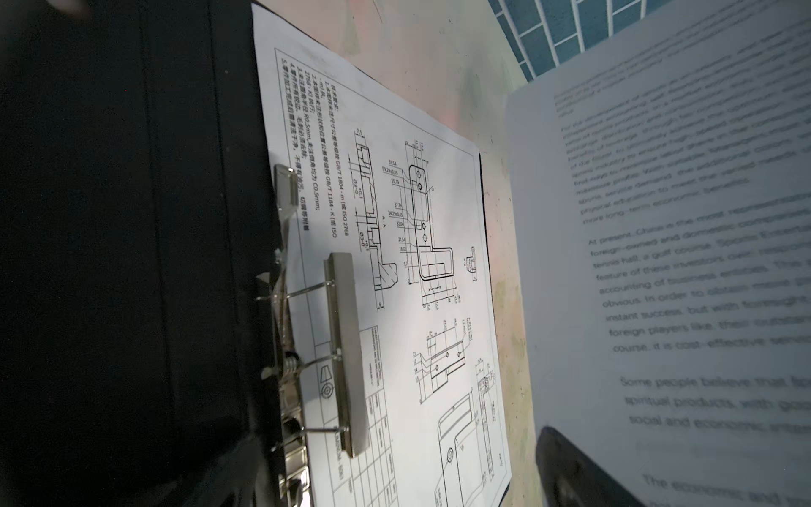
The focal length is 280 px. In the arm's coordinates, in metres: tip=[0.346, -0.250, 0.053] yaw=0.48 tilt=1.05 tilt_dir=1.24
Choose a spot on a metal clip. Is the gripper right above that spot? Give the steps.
Metal clip: at (346, 351)
Where the gripper would land: (319, 417)
Error right in the picture ≈ 0.006 m
Error up in the picture ≈ 0.025 m
Picture right, in the arm's axes = (cos(yaw), sin(yaw)) = (cos(0.48), sin(0.48)) = (0.887, 0.462)
Picture up, in the arm's axes = (-sin(yaw), cos(yaw)) = (-0.462, 0.887)
Move = error right × picture right + error up × picture up = 0.006 × (0.887, 0.462) + 0.025 × (-0.462, 0.887) = (-0.006, 0.025) m
Goal = tip + move = (0.346, -0.250) + (-0.006, 0.025) = (0.340, -0.225) m
Length of the move = √((-0.006)² + 0.025²) = 0.026 m
Lined up (within 0.02 m)? 0.026 ≥ 0.02, so no
